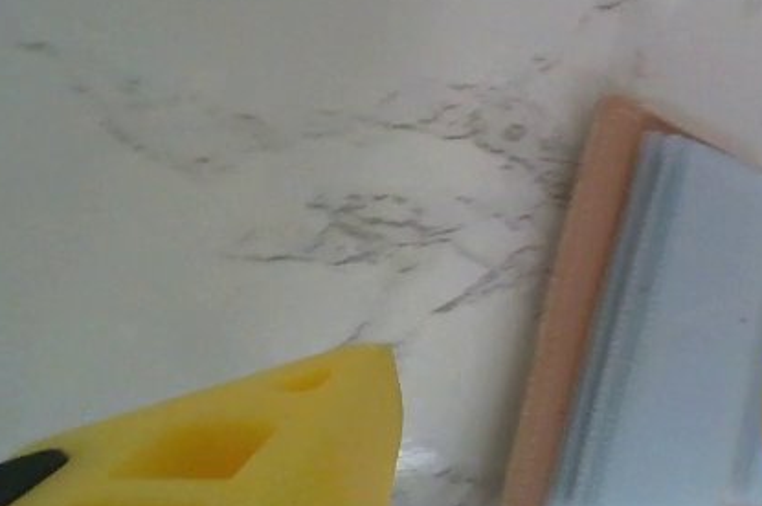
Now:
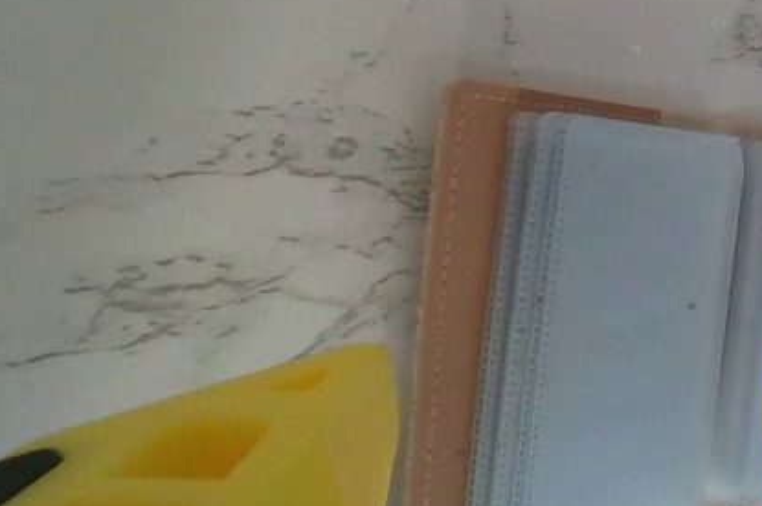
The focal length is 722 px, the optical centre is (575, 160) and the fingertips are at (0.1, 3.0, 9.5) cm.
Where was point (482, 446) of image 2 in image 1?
[579, 410]
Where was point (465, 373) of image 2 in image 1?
[573, 343]
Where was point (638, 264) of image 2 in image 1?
[713, 275]
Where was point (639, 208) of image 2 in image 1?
[722, 227]
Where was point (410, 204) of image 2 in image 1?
[548, 191]
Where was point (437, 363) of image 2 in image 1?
[557, 329]
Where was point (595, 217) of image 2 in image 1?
[693, 227]
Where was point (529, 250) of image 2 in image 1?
[643, 245]
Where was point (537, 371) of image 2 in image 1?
[635, 349]
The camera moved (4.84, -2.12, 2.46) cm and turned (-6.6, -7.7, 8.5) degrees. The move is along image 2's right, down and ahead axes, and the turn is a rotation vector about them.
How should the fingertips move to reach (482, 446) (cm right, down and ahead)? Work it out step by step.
Same point in image 1: (579, 410)
Lens distortion: small
With the camera's turn undone = (579, 410) rotated by (6.6, 7.7, -8.5) degrees = (705, 312)
Shift in x = 705 − 482 = 223 px
Pixels from centre = 705 − 575 = 130 px
Depth = (focal length × move right − pixels from centre × move ahead) ÷ shift = (722 × 4.84 − 130 × 2.46) ÷ 223 = (3494.48 − 319.8) ÷ 223 = 3174.68 ÷ 223 = 14.2 cm
Right of the camera = (x − centre x) × depth ÷ focal length = (482 − 575) × 14.2 ÷ 722 = -1.8 cm
Down from the camera = (y − centre y) × depth ÷ focal length = (446 − 160) × 14.2 ÷ 722 = 5.6 cm
From the fingertips = (right, down, depth) − fingertips = (-1.8, 5.6, 14.2) − (0.1, 3.0, 9.5) = (-1.9, 2.6, 4.7) cm
If I closed now, would that point be between the fingertips? no
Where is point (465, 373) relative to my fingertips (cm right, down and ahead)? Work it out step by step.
Same point in image 1: (573, 343)
Lens distortion: small
With the camera's turn undone = (573, 343) rotated by (6.6, 7.7, -8.5) degrees = (690, 249)
Shift in x = 690 − 465 = 225 px
Pixels from centre = 690 − 575 = 115 px
Depth = (focal length × move right − pixels from centre × move ahead) ÷ shift = (722 × 4.84 − 115 × 2.46) ÷ 225 = (3494.48 − 282.9) ÷ 225 = 3211.58 ÷ 225 = 14.3 cm
Right of the camera = (x − centre x) × depth ÷ focal length = (465 − 575) × 14.3 ÷ 722 = -2.2 cm
Down from the camera = (y − centre y) × depth ÷ focal length = (373 − 160) × 14.3 ÷ 722 = 4.2 cm
From the fingertips = (right, down, depth) − fingertips = (-2.2, 4.2, 14.3) − (0.1, 3.0, 9.5) = (-2.3, 1.2, 4.8) cm
If I closed now, would that point be between the fingertips? no
